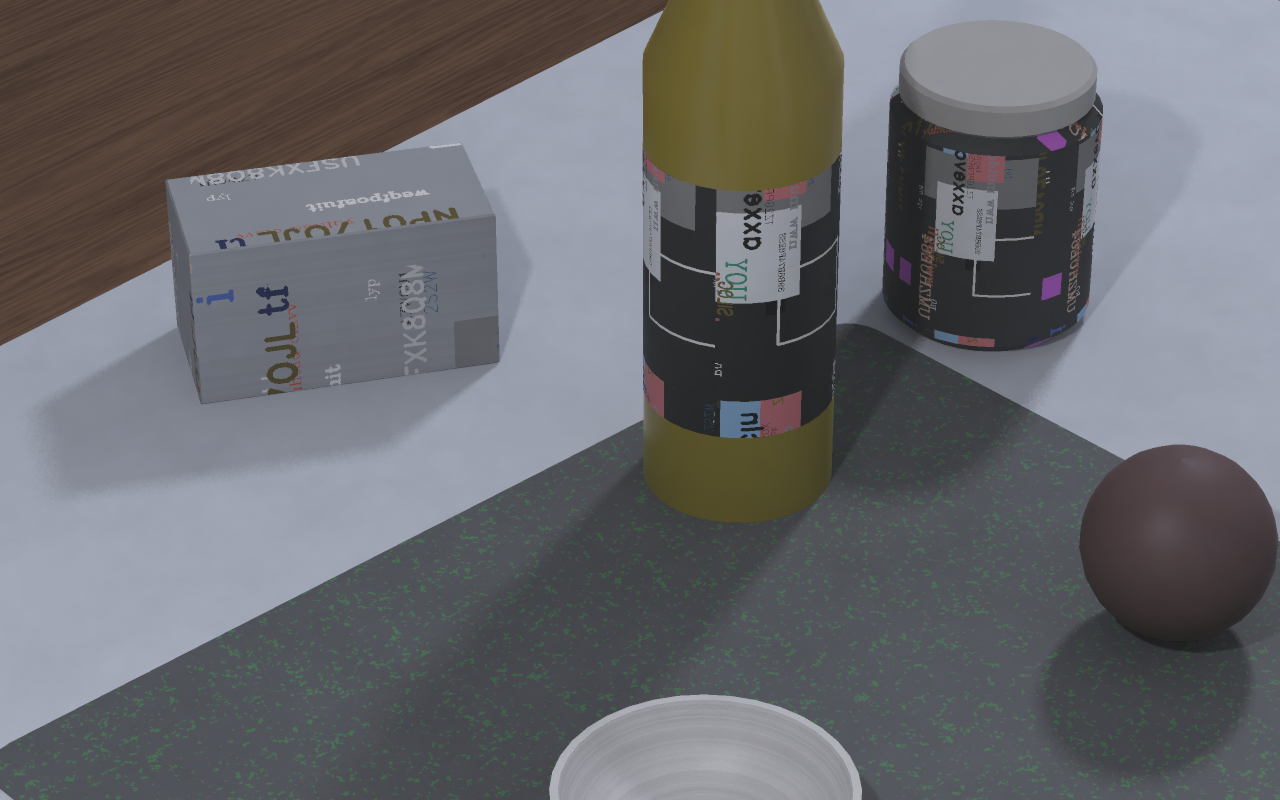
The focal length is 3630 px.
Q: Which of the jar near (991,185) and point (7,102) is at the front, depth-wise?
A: the jar near (991,185)
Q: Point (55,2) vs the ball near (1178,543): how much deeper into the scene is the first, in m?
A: 1.95 metres
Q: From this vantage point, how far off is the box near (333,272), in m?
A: 1.49 metres
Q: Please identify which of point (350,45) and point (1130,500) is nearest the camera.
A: point (1130,500)
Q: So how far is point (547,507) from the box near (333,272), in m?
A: 0.14 metres
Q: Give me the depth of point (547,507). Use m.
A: 1.44 metres
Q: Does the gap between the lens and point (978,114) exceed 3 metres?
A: nope
